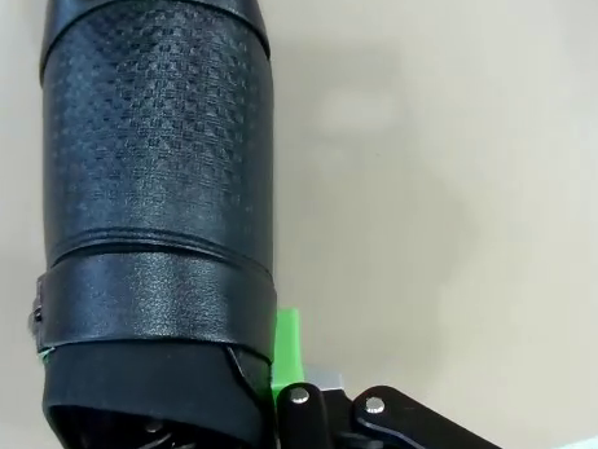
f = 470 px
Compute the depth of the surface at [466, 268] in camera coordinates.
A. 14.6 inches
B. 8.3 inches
B.

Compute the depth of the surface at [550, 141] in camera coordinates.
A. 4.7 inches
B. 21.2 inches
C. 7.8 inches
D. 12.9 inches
C.

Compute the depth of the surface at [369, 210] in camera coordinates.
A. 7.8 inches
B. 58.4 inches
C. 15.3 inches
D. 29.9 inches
A.

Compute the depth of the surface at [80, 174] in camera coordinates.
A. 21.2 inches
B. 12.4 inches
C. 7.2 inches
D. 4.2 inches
D.

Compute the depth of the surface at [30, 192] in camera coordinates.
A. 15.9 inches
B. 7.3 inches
B.

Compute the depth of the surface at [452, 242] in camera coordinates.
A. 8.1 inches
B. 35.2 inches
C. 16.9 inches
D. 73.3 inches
A.

